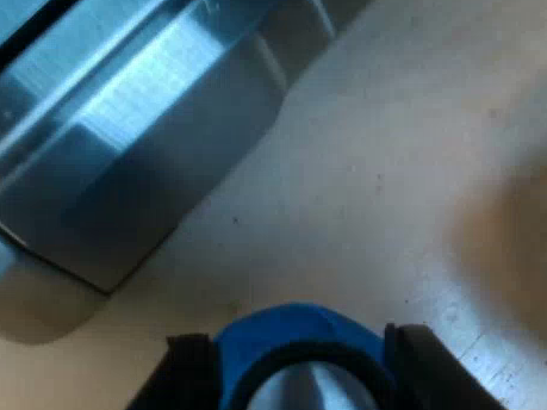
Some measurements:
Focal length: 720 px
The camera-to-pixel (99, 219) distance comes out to 149 millimetres.
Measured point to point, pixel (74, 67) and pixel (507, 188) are 113 millimetres apart.
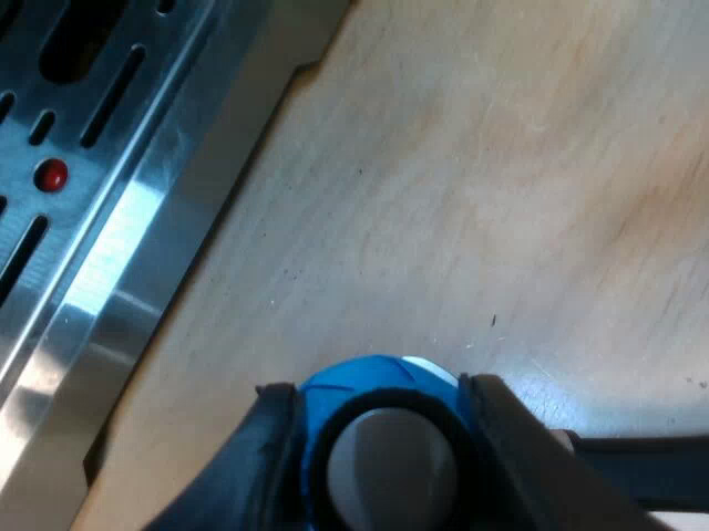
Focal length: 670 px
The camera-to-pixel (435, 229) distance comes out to 250 millimetres.
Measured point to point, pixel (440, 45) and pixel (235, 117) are 93 millimetres apart.
